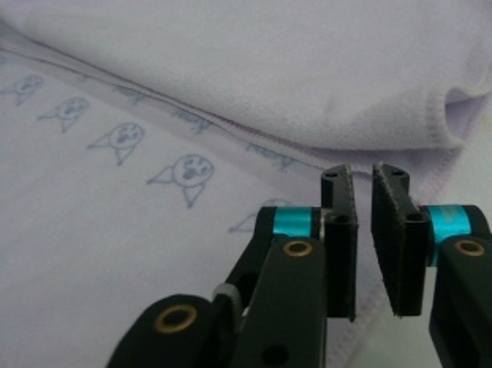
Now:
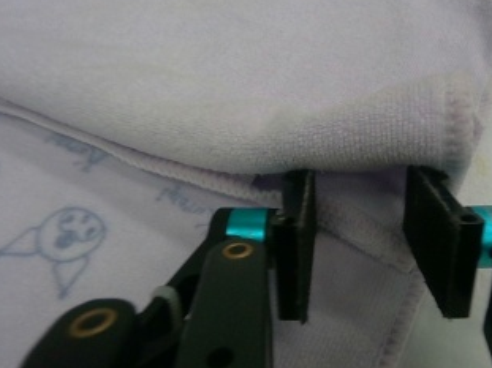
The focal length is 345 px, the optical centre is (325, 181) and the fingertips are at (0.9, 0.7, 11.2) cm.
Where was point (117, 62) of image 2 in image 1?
[217, 58]
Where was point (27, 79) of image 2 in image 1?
[166, 77]
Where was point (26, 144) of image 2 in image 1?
[160, 116]
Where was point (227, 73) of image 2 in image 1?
[293, 64]
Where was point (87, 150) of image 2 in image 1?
[199, 120]
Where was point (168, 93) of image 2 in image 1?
[254, 80]
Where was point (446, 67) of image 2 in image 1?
[463, 51]
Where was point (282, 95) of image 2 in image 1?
[332, 79]
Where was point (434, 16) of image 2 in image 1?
[454, 12]
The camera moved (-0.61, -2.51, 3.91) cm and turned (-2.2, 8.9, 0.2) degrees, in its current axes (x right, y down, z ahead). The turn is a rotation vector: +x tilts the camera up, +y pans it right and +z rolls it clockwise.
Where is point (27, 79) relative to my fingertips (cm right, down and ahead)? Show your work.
Match in image 1: (166, 77)
Lens distortion: small
With the camera's turn undone = (166, 77) rotated by (2.2, -8.9, -0.2) degrees = (92, 53)
Shift in x = 92 - 27 = 65 px
Pixels from centre = 92 - 325 = -233 px
Depth = (focal length * move right - pixels from centre * move ahead) / shift = (345 * (-0.61) - (-233) * 3.91) / 65 = (-210.45 - (-911.03)) / 65 = 700.58 / 65 = 10.8 cm
Right of the camera = (x - centre x) * depth / focal length = (27 - 325) * 10.8 / 345 = -9.3 cm
Down from the camera = (y - centre y) * depth / focal length = (79 - 181) * 10.8 / 345 = -3.2 cm
From the fingertips = (right, down, depth) - fingertips = (-9.3, -3.2, 10.8) - (0.9, 0.7, 11.2) = (-10.2, -3.9, -0.4) cm
If I closed now, would that point be between the fingertips? no
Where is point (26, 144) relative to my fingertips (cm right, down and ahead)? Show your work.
Match in image 1: (160, 116)
Lens distortion: small
With the camera's turn undone = (160, 116) rotated by (2.2, -8.9, -0.2) degrees = (86, 96)
Shift in x = 86 - 26 = 60 px
Pixels from centre = 86 - 325 = -239 px
Depth = (focal length * move right - pixels from centre * move ahead) / shift = (345 * (-0.61) - (-239) * 3.91) / 60 = (-210.45 - (-934.49)) / 60 = 724.04 / 60 = 12.1 cm
Right of the camera = (x - centre x) * depth / focal length = (26 - 325) * 12.1 / 345 = -10.5 cm
Down from the camera = (y - centre y) * depth / focal length = (144 - 181) * 12.1 / 345 = -1.3 cm
From the fingertips = (right, down, depth) - fingertips = (-10.5, -1.3, 12.1) - (0.9, 0.7, 11.2) = (-11.4, -2.0, 0.9) cm
If I closed now, would that point be between the fingertips? no
